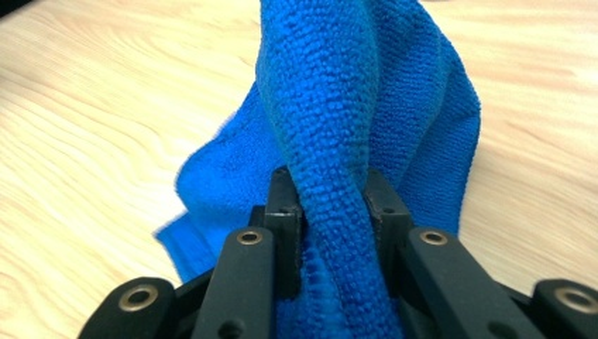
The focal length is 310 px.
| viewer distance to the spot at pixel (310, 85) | 8 cm |
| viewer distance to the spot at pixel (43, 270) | 18 cm |
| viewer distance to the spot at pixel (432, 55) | 12 cm |
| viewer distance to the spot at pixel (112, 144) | 23 cm |
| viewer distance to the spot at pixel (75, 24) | 39 cm |
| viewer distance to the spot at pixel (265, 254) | 7 cm |
